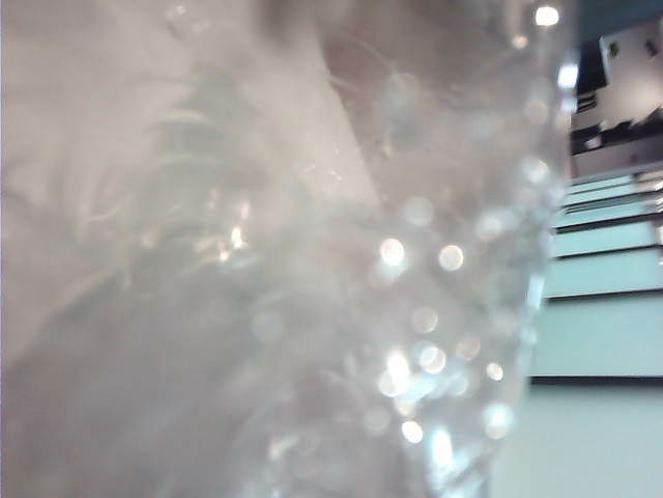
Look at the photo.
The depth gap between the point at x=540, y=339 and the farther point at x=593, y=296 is 0.4 m.
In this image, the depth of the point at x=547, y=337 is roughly 2.6 m.
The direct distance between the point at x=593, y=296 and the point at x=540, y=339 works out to 0.7 m.
